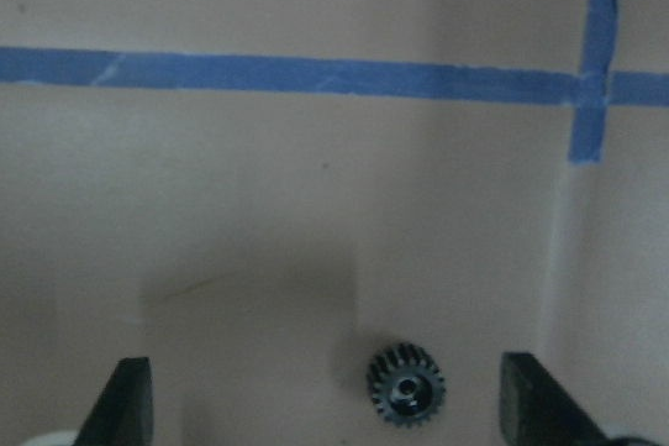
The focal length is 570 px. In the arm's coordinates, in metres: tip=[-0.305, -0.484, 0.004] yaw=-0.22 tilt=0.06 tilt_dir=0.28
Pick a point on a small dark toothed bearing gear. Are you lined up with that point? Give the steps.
Small dark toothed bearing gear: pixel (404, 376)
Going straight down, the gripper lands at: (316, 347)
Offset right in the image ≈ 0.025 m
Offset up in the image ≈ -0.007 m
Image right, in the arm's axes = (cos(yaw), sin(yaw)) = (cos(-0.22), sin(-0.22)) = (0.976, -0.218)
Image up, in the arm's axes = (-sin(yaw), cos(yaw)) = (0.218, 0.976)
Move = offset right × image right + offset up × image up = 0.025 × (0.976, -0.218) + (-0.007) × (0.218, 0.976) = (0.023, -0.012) m
Target = tip + move = (-0.305, -0.484) + (0.023, -0.012) = (-0.282, -0.496) m
Length of the move = √(0.023² + (-0.012)²) = 0.026 m
Lined up (within 0.02 m)? 0.026 ≥ 0.02, so no
